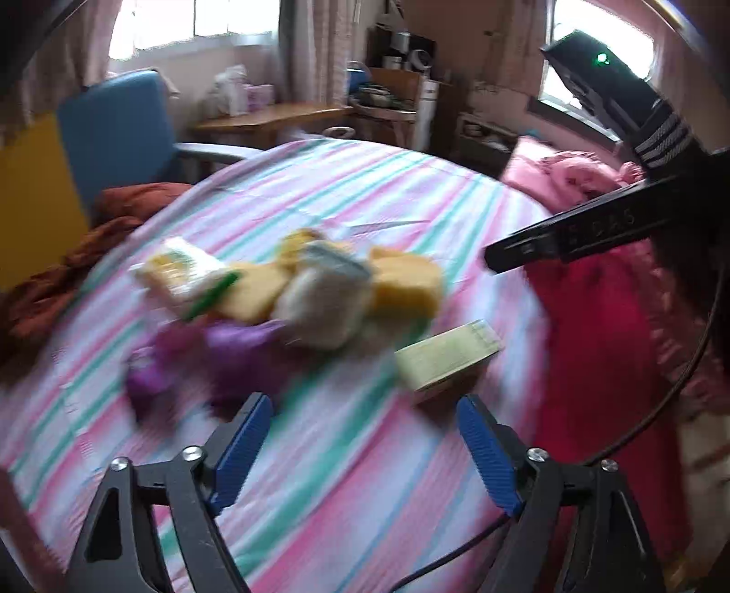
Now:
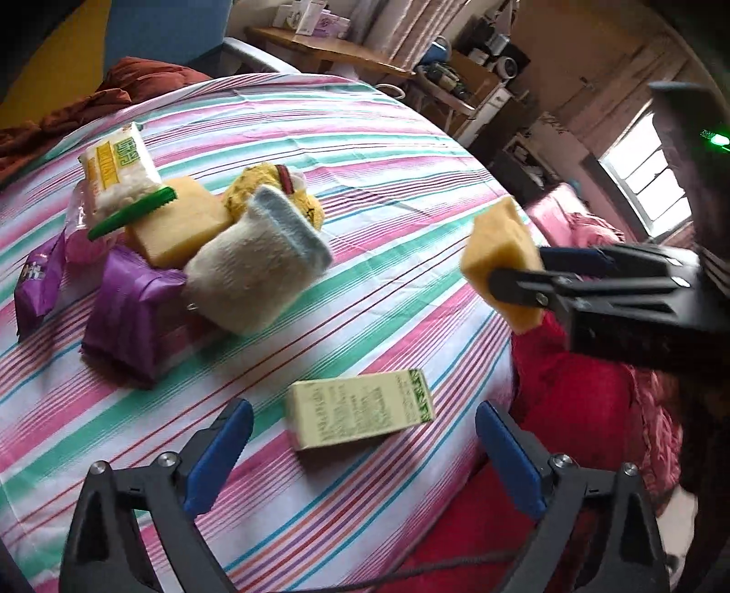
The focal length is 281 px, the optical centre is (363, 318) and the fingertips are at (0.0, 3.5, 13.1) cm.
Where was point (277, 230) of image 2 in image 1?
[332, 266]
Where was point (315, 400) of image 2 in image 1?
[414, 356]
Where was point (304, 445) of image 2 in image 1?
[421, 385]
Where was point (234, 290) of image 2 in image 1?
[322, 314]
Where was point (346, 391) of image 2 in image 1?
[431, 344]
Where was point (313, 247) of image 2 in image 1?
[360, 269]
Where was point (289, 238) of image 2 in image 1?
[346, 268]
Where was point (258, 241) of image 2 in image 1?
[324, 278]
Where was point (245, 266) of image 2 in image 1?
[324, 297]
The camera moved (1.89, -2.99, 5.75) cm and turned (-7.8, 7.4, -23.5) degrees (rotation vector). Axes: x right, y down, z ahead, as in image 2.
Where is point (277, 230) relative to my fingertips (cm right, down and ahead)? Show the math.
In image 1: (332, 266)
Lens distortion: too large to triangulate
Depth by eye ≈ 12.6 cm
Right of the camera ≈ -4.1 cm
Down from the camera ≈ -4.3 cm
From the fingertips = (right, down, depth) - fingertips = (-4.1, -4.3, 12.6) - (0.0, 3.5, 13.1) = (-4.1, -7.8, -0.5) cm
Would the fingertips close on that exact spot? no
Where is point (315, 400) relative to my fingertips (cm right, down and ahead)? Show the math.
In image 1: (414, 356)
Lens distortion: small
Without the rotation = (414, 356) rotated by (7.8, -7.4, 23.5) degrees = (367, 328)
Shift in y = 328 - 400 = -72 px
Pixels from centre = 328 - 318 = 10 px
Depth = (focal length × move down - pixels from centre × move ahead) / shift = (281 × (-2.99) - 10 × 5.75) / (-72) = (-840.19 - 57.5) / (-72) = -897.69 / (-72) = 12.5 cm
Right of the camera ≈ -2.2 cm
Down from the camera ≈ 3.8 cm
From the fingertips = (right, down, depth) - fingertips = (-2.2, 3.8, 12.5) - (0.0, 3.5, 13.1) = (-2.2, 0.3, -0.6) cm
Would the fingertips close on that exact spot? maybe
